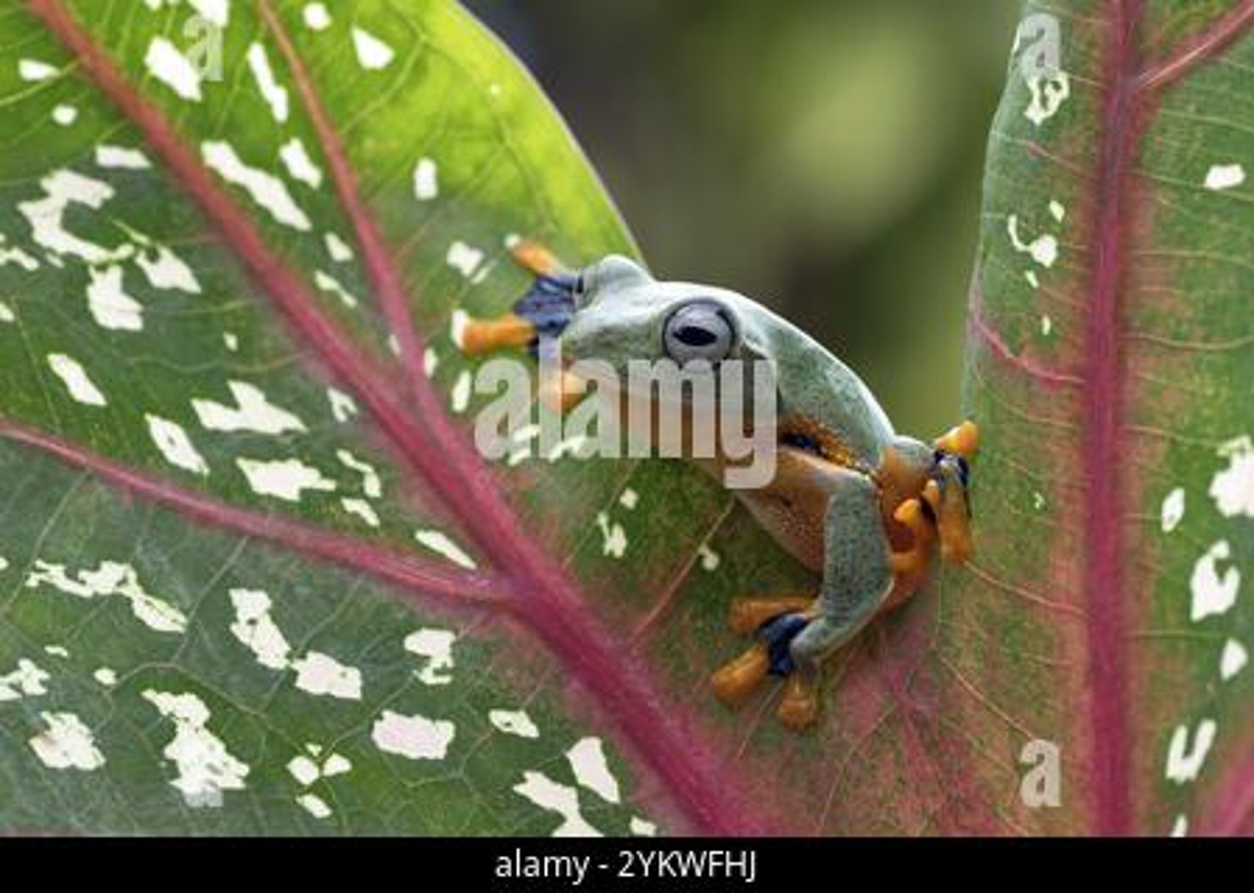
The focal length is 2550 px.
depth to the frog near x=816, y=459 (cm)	30
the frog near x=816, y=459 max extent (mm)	59
